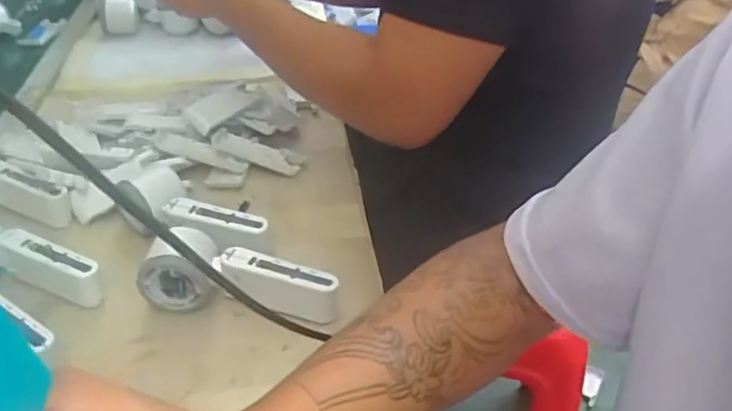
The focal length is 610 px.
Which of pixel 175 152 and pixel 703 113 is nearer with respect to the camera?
pixel 703 113

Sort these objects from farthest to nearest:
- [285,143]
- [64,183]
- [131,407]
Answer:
[285,143]
[64,183]
[131,407]

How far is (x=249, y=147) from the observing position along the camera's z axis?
28.34 inches

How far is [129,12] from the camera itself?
103.4cm

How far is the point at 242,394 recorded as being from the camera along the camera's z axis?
462 millimetres

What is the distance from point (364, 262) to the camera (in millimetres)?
588

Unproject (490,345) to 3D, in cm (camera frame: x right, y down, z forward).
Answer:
(7.6, 8.5, 37.3)

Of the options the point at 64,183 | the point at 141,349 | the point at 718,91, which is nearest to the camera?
the point at 718,91

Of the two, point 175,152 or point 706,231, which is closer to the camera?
point 706,231

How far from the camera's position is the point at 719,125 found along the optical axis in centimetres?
26.2

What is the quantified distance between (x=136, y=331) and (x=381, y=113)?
283mm

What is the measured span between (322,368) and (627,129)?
209 mm

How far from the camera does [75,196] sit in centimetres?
62.7

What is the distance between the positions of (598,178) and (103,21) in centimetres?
95.2

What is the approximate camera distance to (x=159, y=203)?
1.967 ft

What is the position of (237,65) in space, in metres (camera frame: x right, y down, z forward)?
(-0.201, -0.220, 0.964)

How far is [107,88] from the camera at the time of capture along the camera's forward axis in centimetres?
90.5

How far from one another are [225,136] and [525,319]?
1.418ft

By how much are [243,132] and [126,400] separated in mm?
542

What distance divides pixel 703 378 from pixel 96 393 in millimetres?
272

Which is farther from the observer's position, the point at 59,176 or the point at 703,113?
the point at 59,176

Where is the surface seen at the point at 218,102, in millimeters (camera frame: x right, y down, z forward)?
(-176, -124, 735)

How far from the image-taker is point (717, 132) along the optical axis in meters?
0.263
